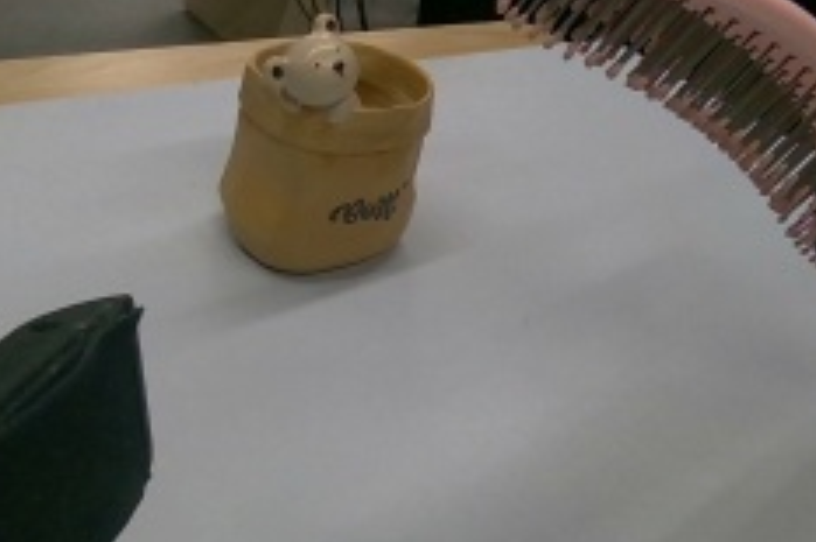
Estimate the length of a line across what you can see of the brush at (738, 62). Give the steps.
Physical size ≈ 3.2 cm
Opposite edges: (690, 124), (788, 1)
Size in pixels = √((788 - 690)² + (124 - 1)²) = 157 px
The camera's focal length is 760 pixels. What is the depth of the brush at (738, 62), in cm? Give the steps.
Distance from the camera = focal length × physical size / size in pixels = 760 × 3.2 / 157 = 15.5 cm
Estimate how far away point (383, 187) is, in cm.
31.4
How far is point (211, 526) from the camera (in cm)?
22.4
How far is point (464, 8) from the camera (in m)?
1.64
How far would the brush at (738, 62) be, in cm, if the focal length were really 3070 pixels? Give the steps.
Distance from the camera = focal length × physical size / size in pixels = 3070 × 3.2 / 157 = 62.6 cm
